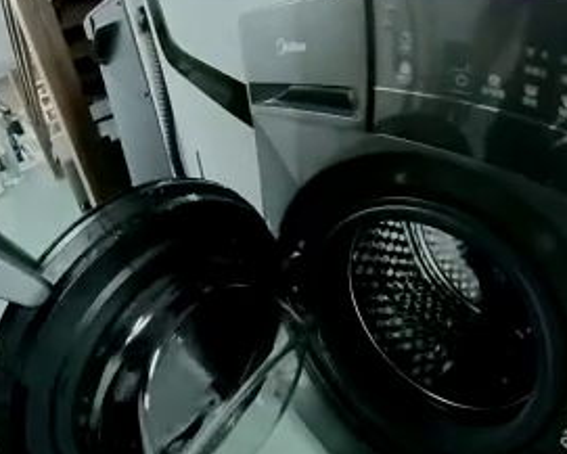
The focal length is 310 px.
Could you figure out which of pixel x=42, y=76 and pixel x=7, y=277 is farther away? pixel x=42, y=76
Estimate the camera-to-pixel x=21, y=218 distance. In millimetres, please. 2110
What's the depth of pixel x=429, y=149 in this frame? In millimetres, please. 308
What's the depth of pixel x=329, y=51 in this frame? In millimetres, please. 339
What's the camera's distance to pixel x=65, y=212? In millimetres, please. 2033
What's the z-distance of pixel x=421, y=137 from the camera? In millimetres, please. 308
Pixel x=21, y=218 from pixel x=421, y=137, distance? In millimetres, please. 2913
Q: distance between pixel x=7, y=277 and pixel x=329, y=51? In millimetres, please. 362
